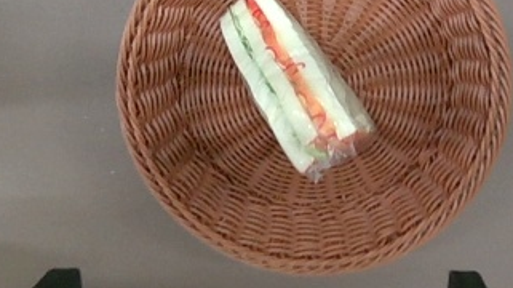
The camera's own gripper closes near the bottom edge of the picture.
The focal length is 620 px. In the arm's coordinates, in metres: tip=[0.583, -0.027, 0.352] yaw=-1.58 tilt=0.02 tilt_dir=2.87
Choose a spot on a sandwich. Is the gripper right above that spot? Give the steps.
Sandwich: at (293, 82)
Spot straight below the gripper: (297, 86)
Gap right in the picture ≈ -0.004 m
Gap up in the picture ≈ 0.002 m
Picture right, in the arm's axes = (cos(yaw), sin(yaw)) = (cos(-1.58), sin(-1.58)) = (-0.009, -1.000)
Picture up, in the arm's axes = (-sin(yaw), cos(yaw)) = (1.000, -0.009)
Move = gap right · picture right + gap up · picture up = -0.004 · (-0.009, -1.000) + 0.002 · (1.000, -0.009) = (0.002, 0.004) m
Target = tip + move = (0.583, -0.027) + (0.002, 0.004) = (0.585, -0.023) m
Length of the move = √(0.002² + 0.004²) = 0.004 m
Lined up (within 0.02 m)? 0.004 < 0.02, so yes
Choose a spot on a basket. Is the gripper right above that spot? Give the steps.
Basket: at (472, 32)
Spot straight below the gripper: (297, 86)
Gap right in the picture ≈ 0.129 m
Gap up in the picture ≈ 0.029 m
Picture right, in the arm's axes = (cos(yaw), sin(yaw)) = (cos(-1.58), sin(-1.58)) = (-0.009, -1.000)
Picture up, in the arm's axes = (-sin(yaw), cos(yaw)) = (1.000, -0.009)
Move = gap right · picture right + gap up · picture up = 0.129 · (-0.009, -1.000) + 0.029 · (1.000, -0.009) = (0.028, -0.129) m
Target = tip + move = (0.583, -0.027) + (0.028, -0.129) = (0.611, -0.156) m
Length of the move = √(0.028² + (-0.129)²) = 0.132 m
Lined up (within 0.02 m)? 0.132 ≥ 0.02, so no
